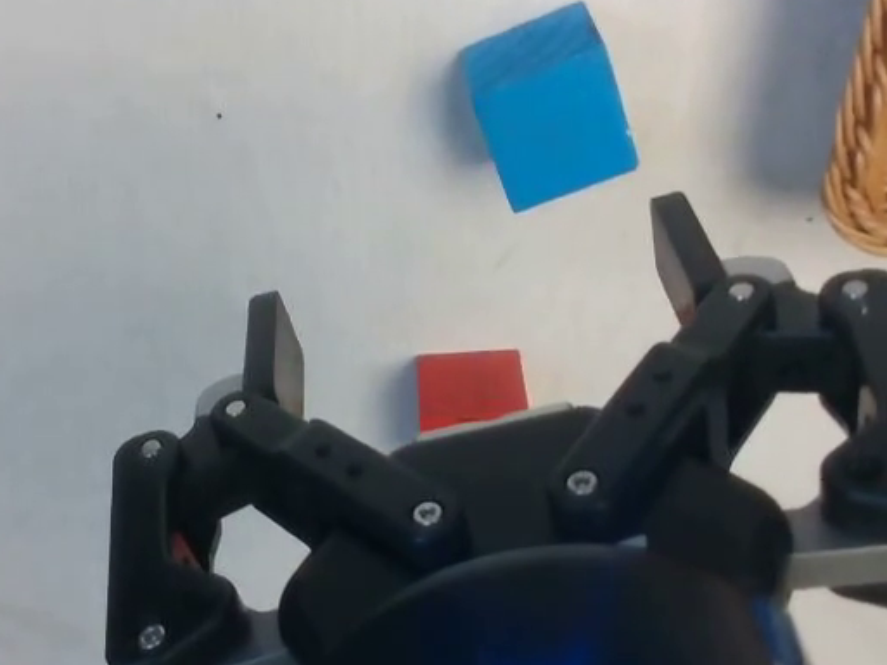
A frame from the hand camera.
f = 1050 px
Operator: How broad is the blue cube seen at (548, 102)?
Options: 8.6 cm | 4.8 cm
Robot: 4.8 cm
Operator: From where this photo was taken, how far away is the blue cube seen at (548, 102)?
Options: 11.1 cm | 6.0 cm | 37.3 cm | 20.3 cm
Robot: 37.3 cm
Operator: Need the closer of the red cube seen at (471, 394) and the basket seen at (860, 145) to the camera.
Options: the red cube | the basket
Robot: the basket
